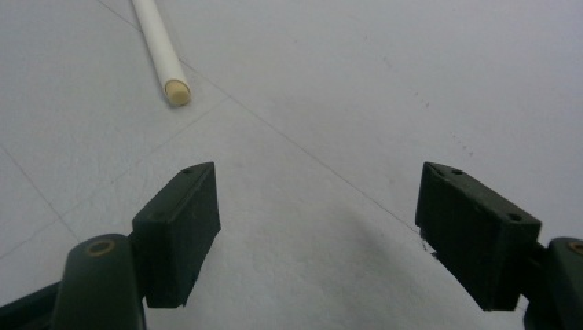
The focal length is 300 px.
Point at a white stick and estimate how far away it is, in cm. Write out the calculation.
Location: (161, 52)
Edges: (150, 55), (172, 48)
Size in pixels = √((172 − 150)² + (55 − 48)²) = 23 px
True size ≈ 1.3 cm
Depth = focal length × true size / size in pixels = 300 × 1.3 / 23 = 17.0 cm
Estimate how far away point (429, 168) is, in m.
0.090
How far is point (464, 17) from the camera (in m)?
0.216
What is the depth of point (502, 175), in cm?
14.4
